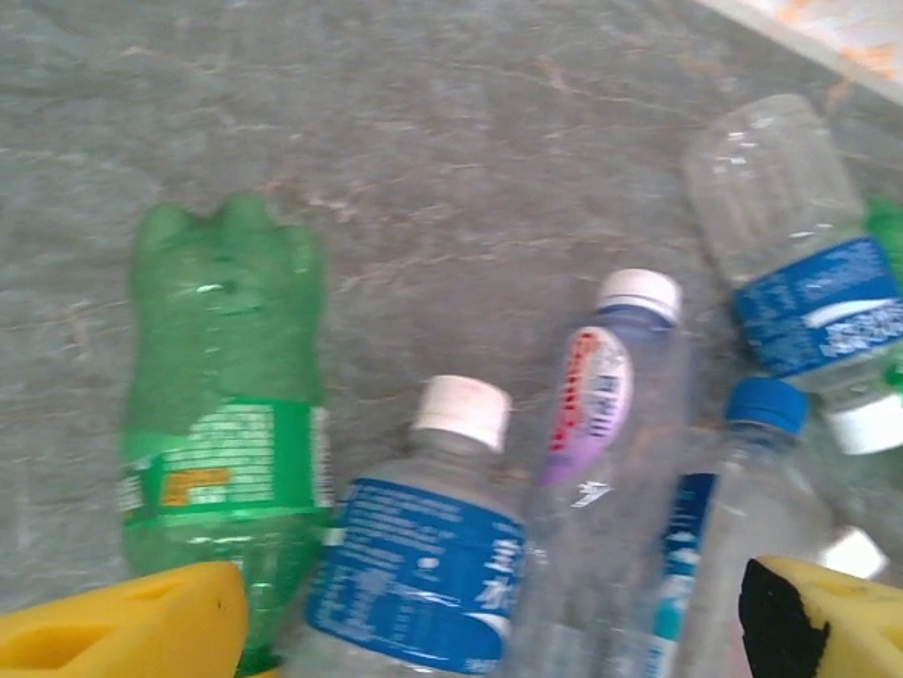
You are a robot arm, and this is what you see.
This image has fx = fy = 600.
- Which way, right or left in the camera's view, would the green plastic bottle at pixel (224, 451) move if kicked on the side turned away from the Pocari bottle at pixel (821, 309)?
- Right.
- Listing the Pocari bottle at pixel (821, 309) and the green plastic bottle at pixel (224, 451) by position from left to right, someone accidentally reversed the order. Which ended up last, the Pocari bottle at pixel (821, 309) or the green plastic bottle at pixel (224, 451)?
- The green plastic bottle.
